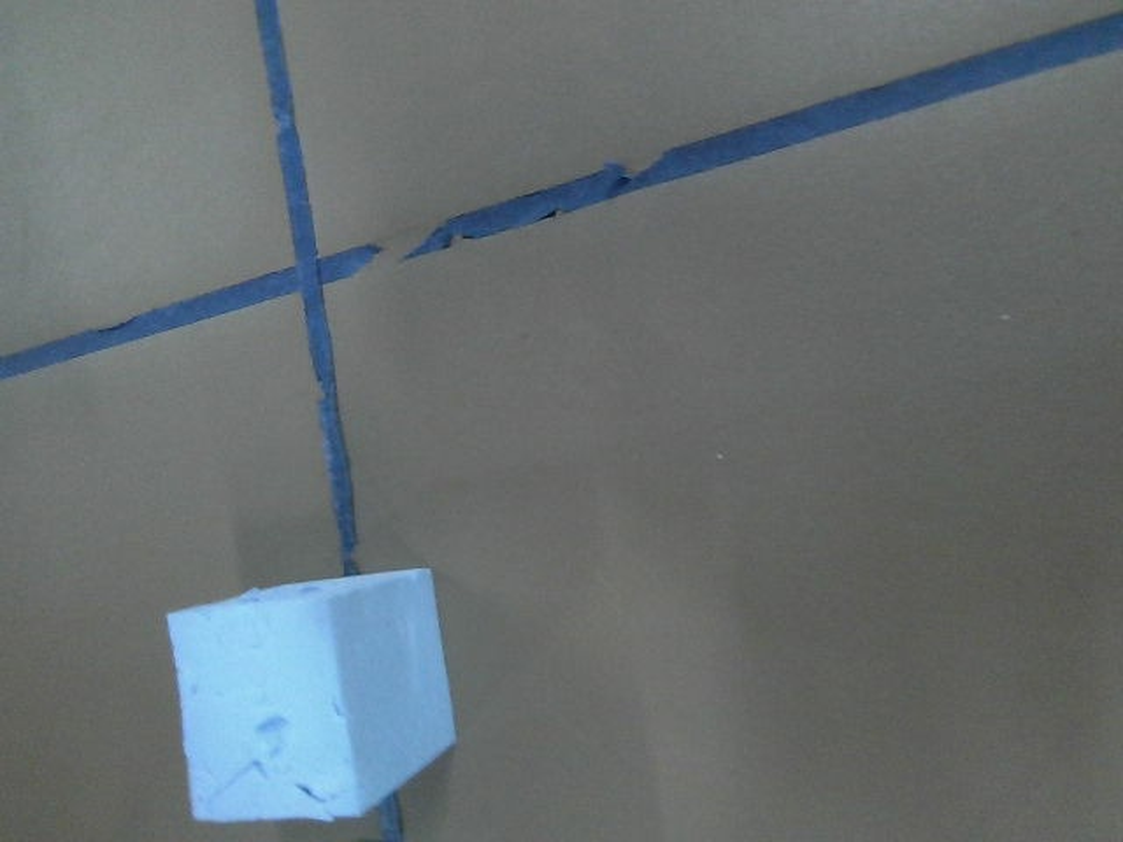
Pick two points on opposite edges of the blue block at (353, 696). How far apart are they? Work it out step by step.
Physical span ≈ 8.3 cm
Opposite edges: (184, 718), (448, 684)
Span in the image = √((448 - 184)² + (718 - 684)²) = 266 px
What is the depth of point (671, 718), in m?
0.26
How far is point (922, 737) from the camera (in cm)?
23.3
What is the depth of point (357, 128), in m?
0.30
